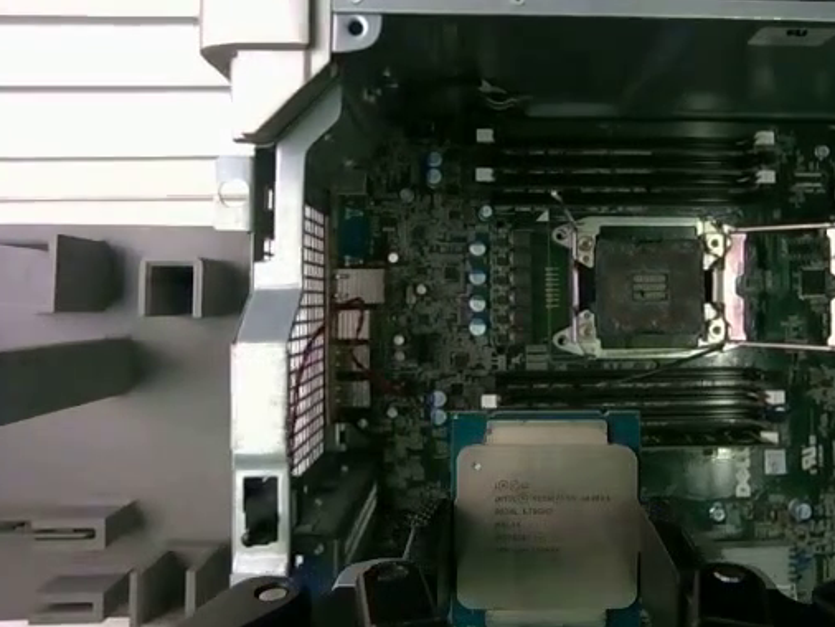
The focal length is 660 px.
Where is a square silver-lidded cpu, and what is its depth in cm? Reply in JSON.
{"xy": [545, 512], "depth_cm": 15.2}
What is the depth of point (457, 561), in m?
0.152
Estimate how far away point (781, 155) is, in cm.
36.0
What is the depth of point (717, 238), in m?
0.352
